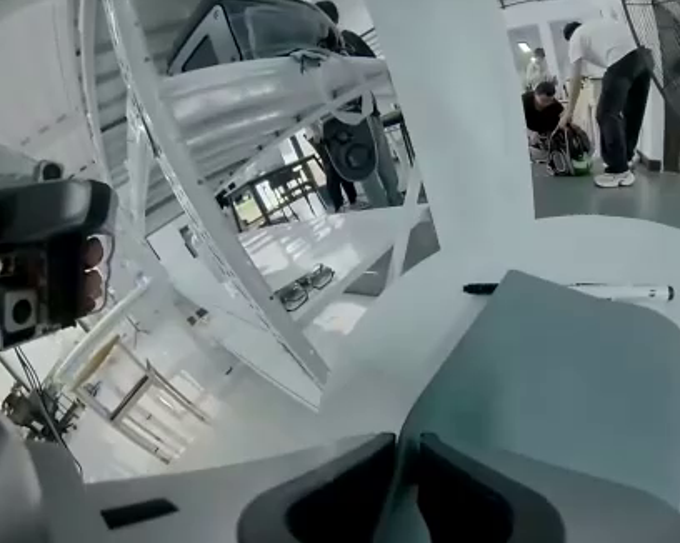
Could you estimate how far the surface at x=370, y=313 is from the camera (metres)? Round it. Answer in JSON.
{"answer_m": 0.29}
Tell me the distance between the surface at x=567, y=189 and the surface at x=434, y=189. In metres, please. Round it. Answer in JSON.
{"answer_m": 1.47}
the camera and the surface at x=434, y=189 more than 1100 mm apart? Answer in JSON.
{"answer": false}
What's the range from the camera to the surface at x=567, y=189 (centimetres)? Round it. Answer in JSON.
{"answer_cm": 121}
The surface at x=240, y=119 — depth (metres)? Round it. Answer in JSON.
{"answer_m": 0.61}
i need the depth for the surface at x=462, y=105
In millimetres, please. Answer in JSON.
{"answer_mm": 417}
